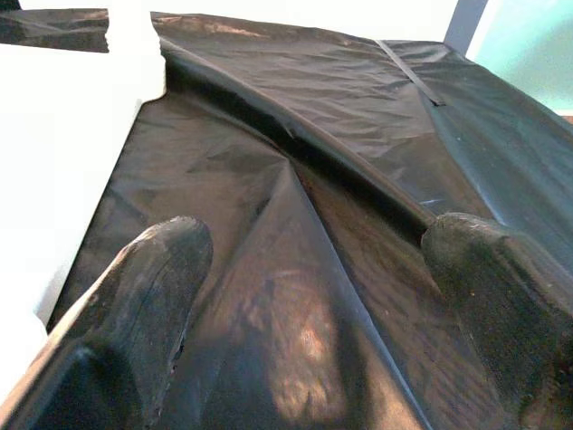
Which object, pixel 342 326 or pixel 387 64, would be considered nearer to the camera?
pixel 342 326

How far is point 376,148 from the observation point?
0.316 meters

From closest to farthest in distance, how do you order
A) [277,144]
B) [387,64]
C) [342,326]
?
[342,326] → [277,144] → [387,64]

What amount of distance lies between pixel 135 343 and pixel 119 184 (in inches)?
8.38

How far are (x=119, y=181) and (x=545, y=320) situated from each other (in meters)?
0.252

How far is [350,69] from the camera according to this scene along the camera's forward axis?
480 millimetres

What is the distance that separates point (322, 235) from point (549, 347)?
162 mm

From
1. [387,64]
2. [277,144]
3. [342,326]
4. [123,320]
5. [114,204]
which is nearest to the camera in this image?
[123,320]

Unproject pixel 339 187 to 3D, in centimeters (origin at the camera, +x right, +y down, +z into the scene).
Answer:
(3.9, -2.0, 27.1)

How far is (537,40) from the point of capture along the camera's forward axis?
81.1 centimetres

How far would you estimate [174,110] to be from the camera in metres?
0.337

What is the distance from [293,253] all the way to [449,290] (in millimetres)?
122

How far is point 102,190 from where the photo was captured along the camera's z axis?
24.3 centimetres

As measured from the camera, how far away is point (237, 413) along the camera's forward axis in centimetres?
14.3

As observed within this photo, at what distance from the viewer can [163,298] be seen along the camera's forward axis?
0.235 ft

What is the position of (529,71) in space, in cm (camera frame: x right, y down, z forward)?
(56.0, -33.2, 83.9)

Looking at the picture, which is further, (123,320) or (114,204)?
(114,204)

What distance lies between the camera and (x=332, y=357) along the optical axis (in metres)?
0.163

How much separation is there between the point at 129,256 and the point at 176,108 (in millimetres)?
297

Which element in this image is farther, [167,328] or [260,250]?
[260,250]

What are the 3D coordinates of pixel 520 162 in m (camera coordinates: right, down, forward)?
(0.217, -0.049, 0.337)

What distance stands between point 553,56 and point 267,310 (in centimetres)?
99.2

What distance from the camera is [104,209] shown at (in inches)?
9.07
